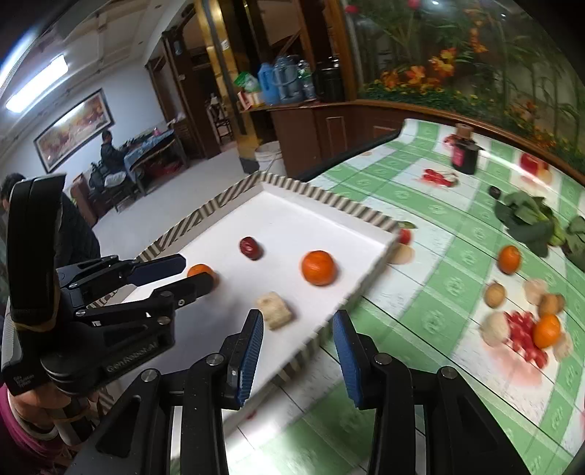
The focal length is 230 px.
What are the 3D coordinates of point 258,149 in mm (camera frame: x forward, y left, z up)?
(1878, 328, 1015)

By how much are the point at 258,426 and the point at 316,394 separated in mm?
52

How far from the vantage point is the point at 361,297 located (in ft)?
0.653

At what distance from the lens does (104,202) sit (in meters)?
2.854

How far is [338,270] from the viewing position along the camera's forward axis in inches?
8.73

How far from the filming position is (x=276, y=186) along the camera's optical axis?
1.025 ft

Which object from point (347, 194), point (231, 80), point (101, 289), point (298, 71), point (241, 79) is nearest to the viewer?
point (101, 289)

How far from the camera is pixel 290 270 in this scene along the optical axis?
0.760 ft

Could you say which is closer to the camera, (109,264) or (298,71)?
(109,264)

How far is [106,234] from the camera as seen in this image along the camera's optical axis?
2.438 m

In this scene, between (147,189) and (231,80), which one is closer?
(231,80)

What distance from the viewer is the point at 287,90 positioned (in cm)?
118.3

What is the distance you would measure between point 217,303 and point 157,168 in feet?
13.303

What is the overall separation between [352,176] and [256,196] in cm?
16.5

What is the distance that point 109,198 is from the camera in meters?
2.823

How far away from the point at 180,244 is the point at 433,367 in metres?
0.317

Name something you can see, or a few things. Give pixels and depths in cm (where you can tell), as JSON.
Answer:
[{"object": "green checked tablecloth", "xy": [431, 227], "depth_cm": 24.1}, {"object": "dark jar", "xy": [464, 153], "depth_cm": 29.2}, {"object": "beige chunk", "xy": [274, 311], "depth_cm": 17.6}, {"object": "small orange", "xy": [200, 270]}]

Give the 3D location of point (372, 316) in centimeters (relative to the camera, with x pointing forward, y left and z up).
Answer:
(18.4, -6.8, -5.0)
